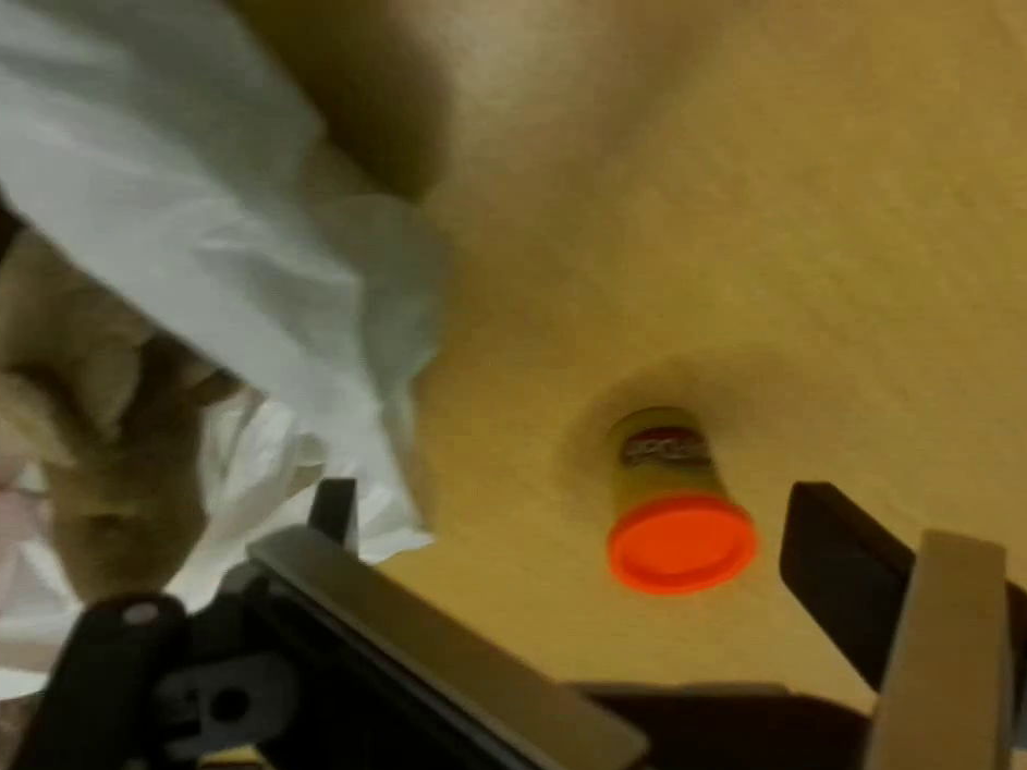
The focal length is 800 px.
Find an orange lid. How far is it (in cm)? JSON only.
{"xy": [683, 542], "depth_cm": 27.4}
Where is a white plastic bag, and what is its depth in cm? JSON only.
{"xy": [141, 129], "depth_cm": 13.8}
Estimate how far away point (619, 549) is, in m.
0.278
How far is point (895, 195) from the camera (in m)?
0.242
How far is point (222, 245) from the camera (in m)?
0.150
